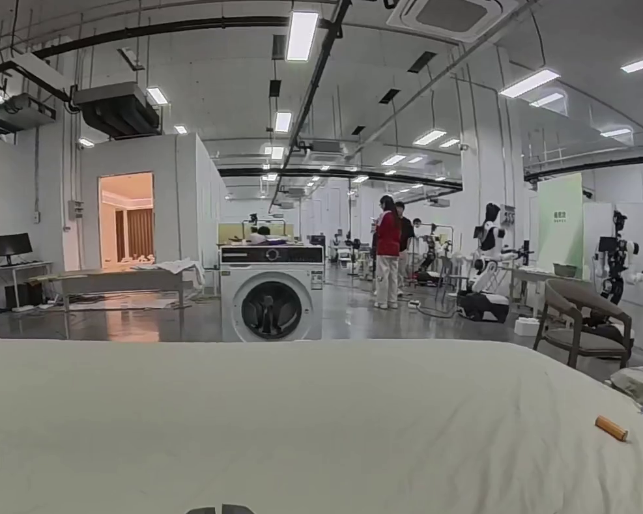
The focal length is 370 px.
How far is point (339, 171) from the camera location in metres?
8.26

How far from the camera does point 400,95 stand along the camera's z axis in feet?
30.74

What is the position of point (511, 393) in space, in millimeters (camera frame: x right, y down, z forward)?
(414, 253, 696)

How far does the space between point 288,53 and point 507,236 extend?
5.13 metres

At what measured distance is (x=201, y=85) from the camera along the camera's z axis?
8.34 m

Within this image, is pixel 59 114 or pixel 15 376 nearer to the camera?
pixel 15 376

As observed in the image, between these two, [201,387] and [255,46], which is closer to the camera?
[201,387]

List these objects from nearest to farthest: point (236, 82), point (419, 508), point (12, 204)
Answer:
point (419, 508), point (12, 204), point (236, 82)

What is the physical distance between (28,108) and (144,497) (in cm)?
666.7

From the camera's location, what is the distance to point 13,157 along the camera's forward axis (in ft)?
16.57

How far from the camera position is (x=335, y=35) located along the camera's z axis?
4.43m

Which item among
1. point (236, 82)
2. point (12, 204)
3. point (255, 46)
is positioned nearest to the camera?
point (12, 204)

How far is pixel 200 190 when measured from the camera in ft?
23.20

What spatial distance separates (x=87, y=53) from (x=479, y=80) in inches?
296.91

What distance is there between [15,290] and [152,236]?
2959 millimetres

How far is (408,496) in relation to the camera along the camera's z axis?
35.9cm

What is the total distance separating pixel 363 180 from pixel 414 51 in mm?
3266

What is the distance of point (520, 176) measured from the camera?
22.927ft

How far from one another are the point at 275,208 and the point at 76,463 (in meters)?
7.83

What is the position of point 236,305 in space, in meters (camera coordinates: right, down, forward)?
(-0.486, 0.275, 2.070)

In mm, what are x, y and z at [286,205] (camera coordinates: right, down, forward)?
(-718, -1130, 8124)

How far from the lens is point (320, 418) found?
55.0cm

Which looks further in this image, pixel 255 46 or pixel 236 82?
pixel 236 82
